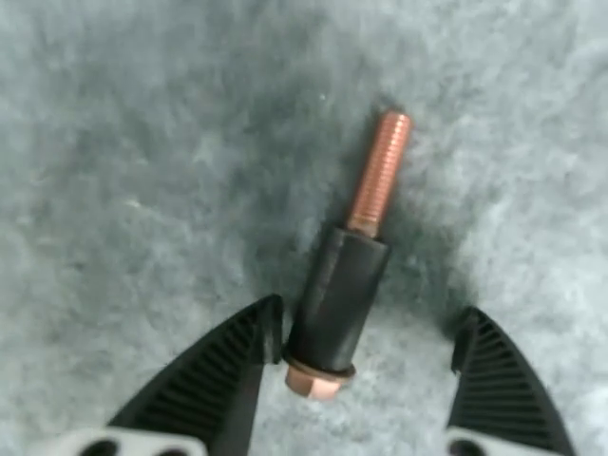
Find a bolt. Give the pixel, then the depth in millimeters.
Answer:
[381, 171], 105 millimeters

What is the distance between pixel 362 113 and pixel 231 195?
0.130 ft

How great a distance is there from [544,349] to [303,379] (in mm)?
63

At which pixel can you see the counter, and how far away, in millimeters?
(143,142), 113 millimeters

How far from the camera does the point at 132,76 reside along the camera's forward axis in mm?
111

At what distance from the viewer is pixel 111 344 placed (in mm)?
121

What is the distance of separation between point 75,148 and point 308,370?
8.5 centimetres

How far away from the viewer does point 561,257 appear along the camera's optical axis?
10.8 centimetres

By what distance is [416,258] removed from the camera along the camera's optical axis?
0.363 ft

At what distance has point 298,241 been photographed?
0.370 feet

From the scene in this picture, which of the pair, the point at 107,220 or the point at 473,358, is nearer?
the point at 473,358

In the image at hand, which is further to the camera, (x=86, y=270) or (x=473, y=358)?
(x=86, y=270)

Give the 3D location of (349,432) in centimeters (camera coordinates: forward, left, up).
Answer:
(11.8, -0.9, -5.6)

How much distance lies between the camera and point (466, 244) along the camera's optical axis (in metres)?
0.109

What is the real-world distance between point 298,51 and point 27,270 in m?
0.095

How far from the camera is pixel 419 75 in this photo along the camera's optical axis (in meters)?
0.105

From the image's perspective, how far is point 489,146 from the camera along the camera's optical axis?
10.6 cm

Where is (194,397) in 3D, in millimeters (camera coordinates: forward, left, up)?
(85, 24, -34)
